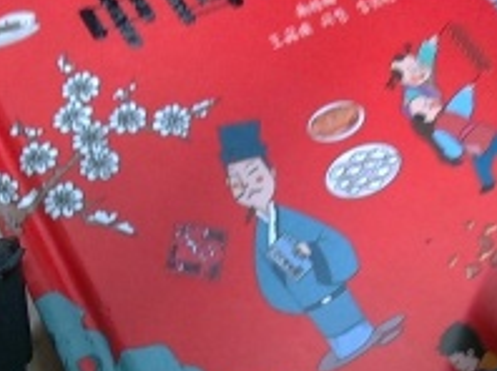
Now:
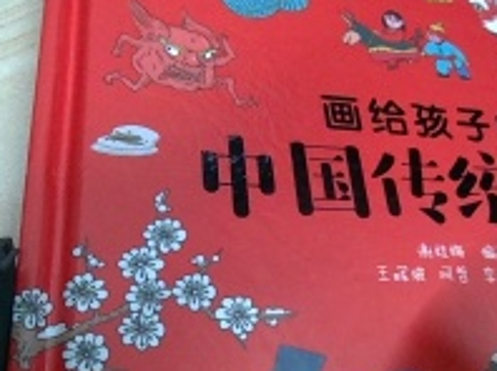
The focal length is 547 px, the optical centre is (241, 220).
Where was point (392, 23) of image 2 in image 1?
out of view
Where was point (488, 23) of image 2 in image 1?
out of view
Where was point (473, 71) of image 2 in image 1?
out of view
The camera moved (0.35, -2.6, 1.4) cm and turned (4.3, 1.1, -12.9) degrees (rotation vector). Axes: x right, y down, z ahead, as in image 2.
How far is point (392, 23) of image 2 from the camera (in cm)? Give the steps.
In image 1: out of view, so can't triangulate
Estimated depth ≈ 13.3 cm
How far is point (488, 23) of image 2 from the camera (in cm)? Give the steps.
In image 1: out of view, so can't triangulate
Estimated depth ≈ 14.3 cm
